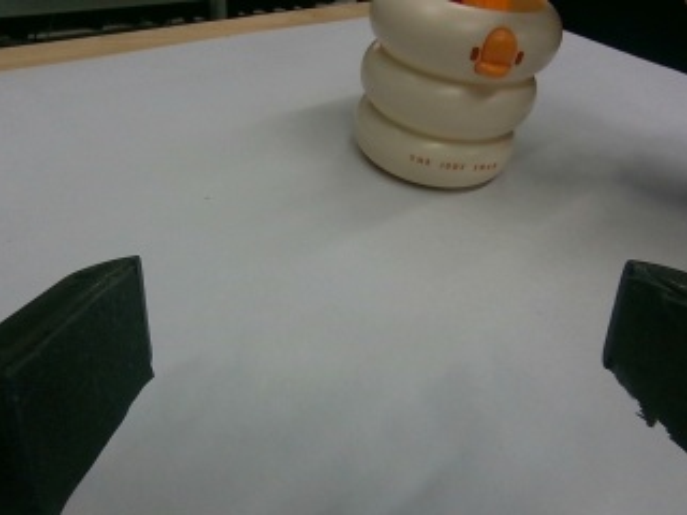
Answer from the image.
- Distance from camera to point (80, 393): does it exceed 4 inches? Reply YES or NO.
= NO
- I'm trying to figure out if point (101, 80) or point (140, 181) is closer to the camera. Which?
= point (140, 181)
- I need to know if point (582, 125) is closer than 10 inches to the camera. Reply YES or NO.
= NO
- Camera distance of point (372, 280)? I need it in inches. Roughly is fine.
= 9
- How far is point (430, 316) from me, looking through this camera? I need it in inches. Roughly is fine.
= 8
